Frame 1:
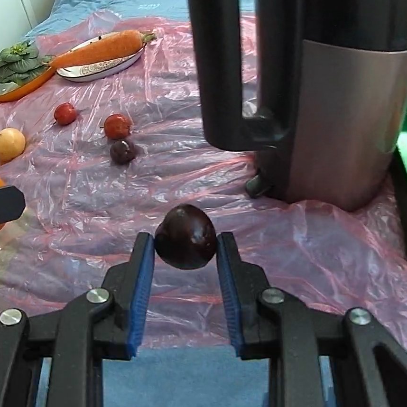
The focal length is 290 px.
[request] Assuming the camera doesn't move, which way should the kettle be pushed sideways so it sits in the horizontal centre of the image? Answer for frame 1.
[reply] Left
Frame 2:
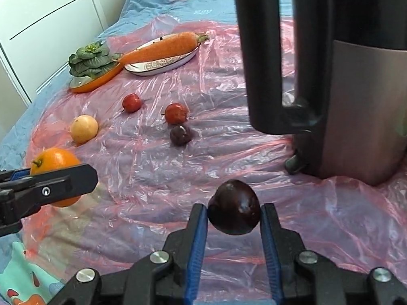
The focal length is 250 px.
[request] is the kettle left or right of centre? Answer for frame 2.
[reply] Right
